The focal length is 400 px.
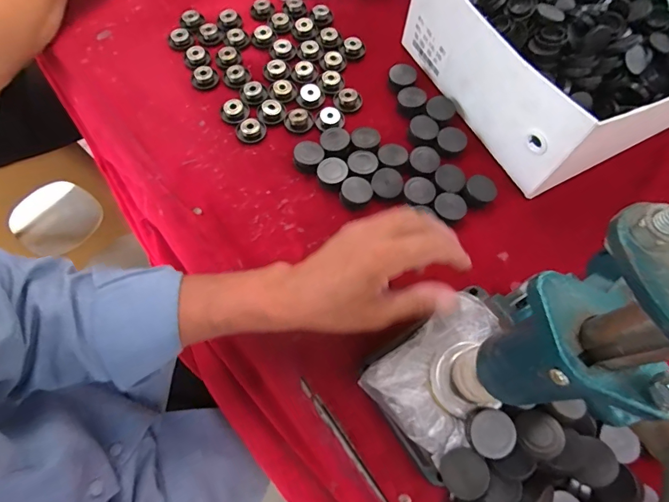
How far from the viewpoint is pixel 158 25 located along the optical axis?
518mm

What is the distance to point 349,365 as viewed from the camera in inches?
14.27

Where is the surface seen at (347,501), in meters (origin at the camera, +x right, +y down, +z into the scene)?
(0.011, 0.209, 0.335)

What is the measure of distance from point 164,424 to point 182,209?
22.6 centimetres

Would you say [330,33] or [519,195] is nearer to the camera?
[519,195]

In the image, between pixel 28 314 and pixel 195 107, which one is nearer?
pixel 28 314

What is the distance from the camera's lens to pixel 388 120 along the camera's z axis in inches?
18.62

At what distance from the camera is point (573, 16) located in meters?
0.447

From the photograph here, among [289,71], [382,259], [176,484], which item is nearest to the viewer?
[382,259]

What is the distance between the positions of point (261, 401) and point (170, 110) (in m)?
0.348

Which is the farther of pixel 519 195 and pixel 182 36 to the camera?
pixel 182 36

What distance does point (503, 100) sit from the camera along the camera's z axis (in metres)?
0.404

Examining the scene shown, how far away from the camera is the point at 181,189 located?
431 millimetres

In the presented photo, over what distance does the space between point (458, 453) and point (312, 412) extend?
0.402 feet

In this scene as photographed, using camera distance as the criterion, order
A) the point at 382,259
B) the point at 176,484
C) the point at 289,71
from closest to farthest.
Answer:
the point at 382,259, the point at 176,484, the point at 289,71

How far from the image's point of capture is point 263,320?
12.29 inches

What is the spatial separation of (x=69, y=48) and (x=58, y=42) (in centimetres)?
1.4

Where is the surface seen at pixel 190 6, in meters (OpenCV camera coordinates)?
(-0.195, -0.331, 0.540)

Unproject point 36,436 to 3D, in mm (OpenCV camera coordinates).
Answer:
(-220, 136, 293)

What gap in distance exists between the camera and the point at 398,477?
332 millimetres

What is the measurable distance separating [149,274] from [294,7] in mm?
410

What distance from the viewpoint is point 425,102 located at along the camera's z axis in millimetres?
467

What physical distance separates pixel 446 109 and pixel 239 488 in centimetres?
48.2
